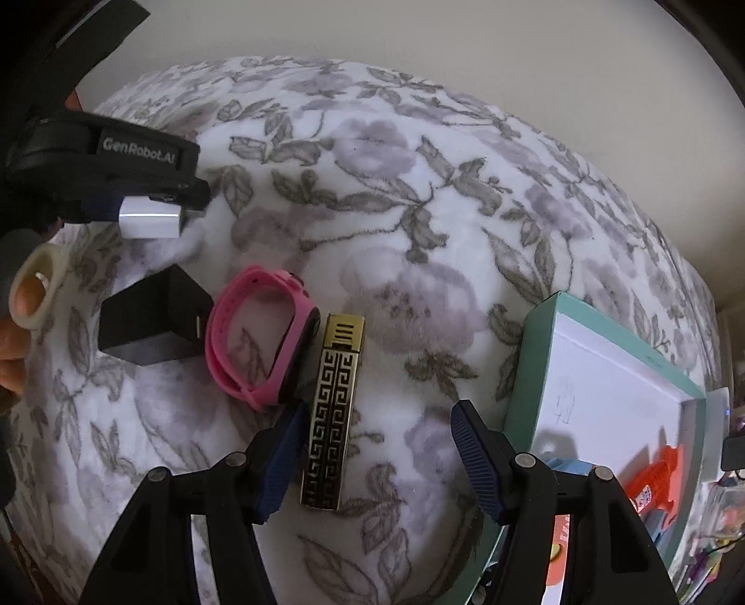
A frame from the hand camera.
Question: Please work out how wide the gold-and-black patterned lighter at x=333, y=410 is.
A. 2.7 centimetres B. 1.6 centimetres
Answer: B. 1.6 centimetres

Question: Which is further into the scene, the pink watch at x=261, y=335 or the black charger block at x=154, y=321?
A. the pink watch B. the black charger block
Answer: A. the pink watch

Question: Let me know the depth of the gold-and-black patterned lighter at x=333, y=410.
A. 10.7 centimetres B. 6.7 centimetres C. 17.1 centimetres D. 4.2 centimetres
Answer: A. 10.7 centimetres

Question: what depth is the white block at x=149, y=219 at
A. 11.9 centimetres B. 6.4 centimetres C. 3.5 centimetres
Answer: A. 11.9 centimetres

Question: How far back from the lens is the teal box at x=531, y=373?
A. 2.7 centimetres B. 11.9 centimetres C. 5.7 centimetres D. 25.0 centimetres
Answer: B. 11.9 centimetres

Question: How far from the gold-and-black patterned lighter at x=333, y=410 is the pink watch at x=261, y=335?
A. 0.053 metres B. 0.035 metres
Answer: A. 0.053 metres

